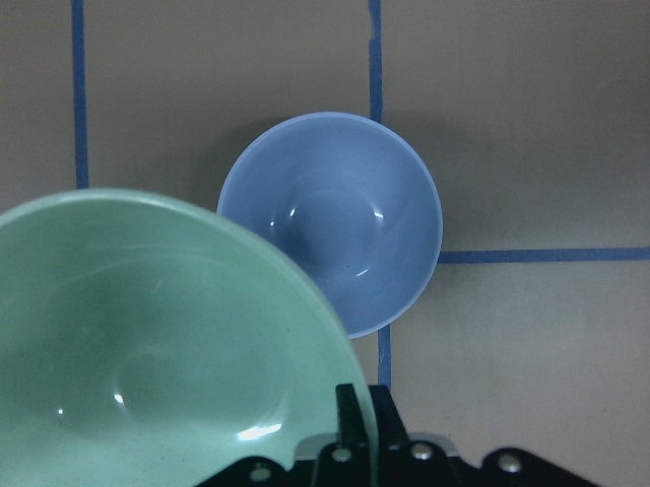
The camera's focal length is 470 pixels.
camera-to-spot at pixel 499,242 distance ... 15.1 inches
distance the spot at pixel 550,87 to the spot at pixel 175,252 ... 13.4 inches
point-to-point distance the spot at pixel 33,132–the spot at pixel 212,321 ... 11.9 inches
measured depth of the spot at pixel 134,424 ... 7.3 inches
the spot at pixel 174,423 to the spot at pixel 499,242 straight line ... 11.4 inches
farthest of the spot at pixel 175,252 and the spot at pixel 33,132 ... The spot at pixel 33,132
